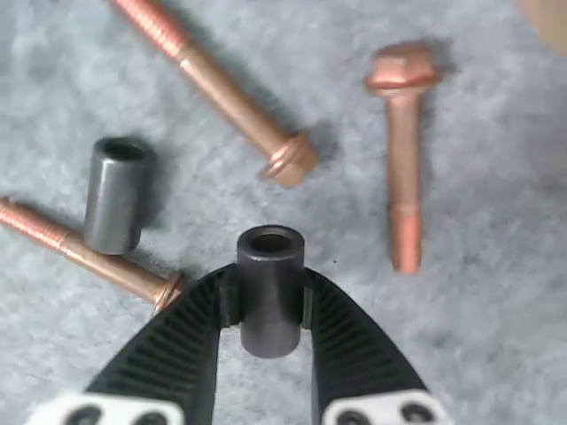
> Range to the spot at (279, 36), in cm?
about 11.3 centimeters
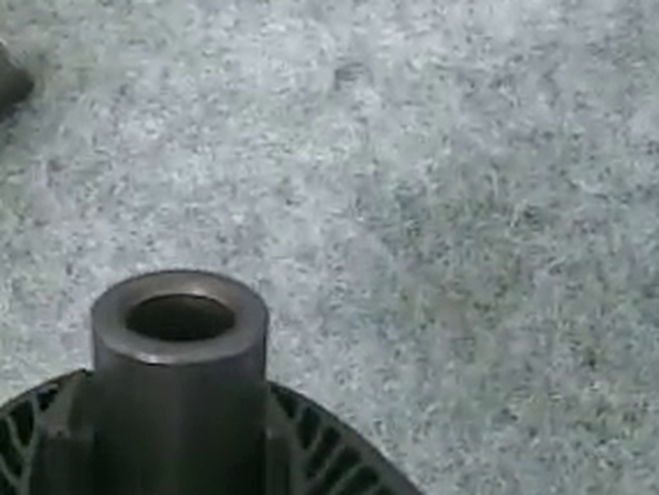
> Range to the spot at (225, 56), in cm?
about 24.4 centimeters
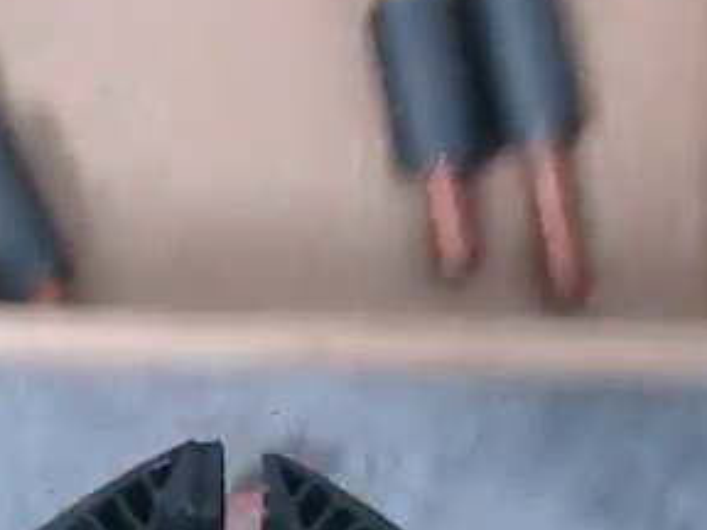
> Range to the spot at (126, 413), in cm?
about 21.2 centimeters
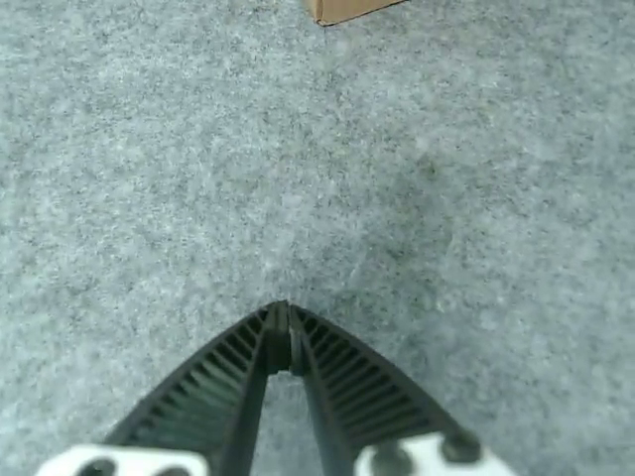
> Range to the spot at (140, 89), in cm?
about 19.3 centimeters
